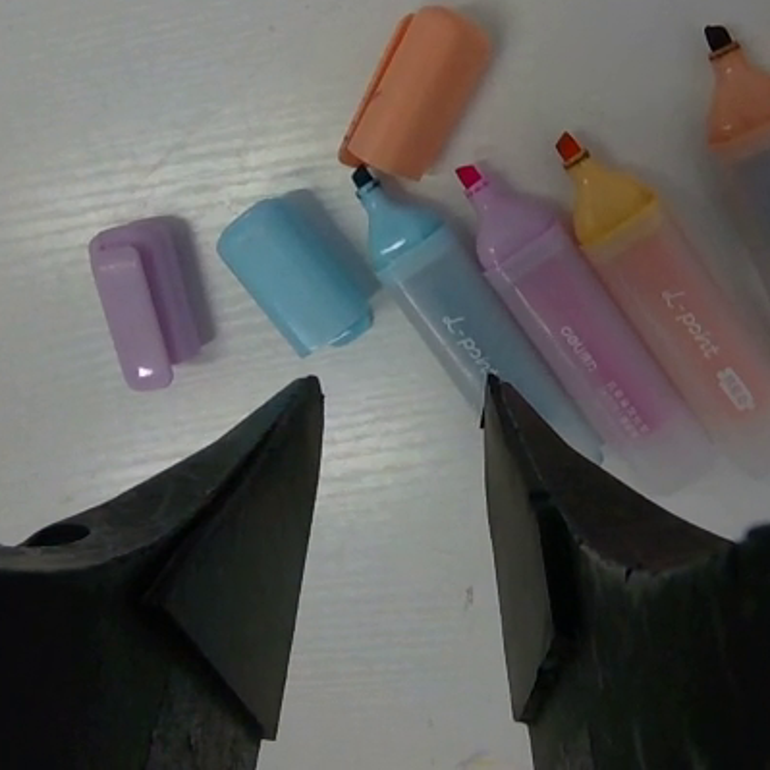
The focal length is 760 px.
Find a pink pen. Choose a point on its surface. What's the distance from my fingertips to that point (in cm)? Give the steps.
Where the fingertips would meet: pixel (399, 397), depth ≈ 14.9 cm
Pink pen: pixel (537, 269), depth ≈ 19.2 cm
Forward = object depth − fingertip depth = 19.2 − 14.9 = 4.3 cm
Right of the fingertips ≈ 3.3 cm
Down from the fingertips ≈ -2.7 cm
Distance = √(forward² + right² + down²) = √(4.3² + 3.3² + (-2.7)²) = 6.1 cm
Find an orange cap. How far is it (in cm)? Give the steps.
Pixel: (439, 51)
Edges: (380, 169), (458, 13)
Span in the image = √((458 − 380)² + (169 − 13)²) = 174 px
Physical span ≈ 4.0 cm
Depth = focal length × physical span ÷ span in the image = 760 × 4.0 ÷ 174 = 17.5 cm
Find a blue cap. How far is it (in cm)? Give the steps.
Pixel: (292, 269)
Edges: (260, 304), (338, 248)
Span in the image = √((338 − 260)² + (304 − 248)²) = 96 px
Physical span ≈ 2.5 cm
Depth = focal length × physical span ÷ span in the image = 760 × 2.5 ÷ 96 = 19.8 cm
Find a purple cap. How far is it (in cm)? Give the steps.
Pixel: (134, 259)
Edges: (125, 224), (168, 384)
Span in the image = √((168 − 125)² + (384 − 224)²) = 166 px
Physical span ≈ 4.5 cm
Depth = focal length × physical span ÷ span in the image = 760 × 4.5 ÷ 166 = 20.6 cm
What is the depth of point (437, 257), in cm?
19.6
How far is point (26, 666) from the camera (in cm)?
5.0
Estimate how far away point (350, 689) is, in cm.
24.9
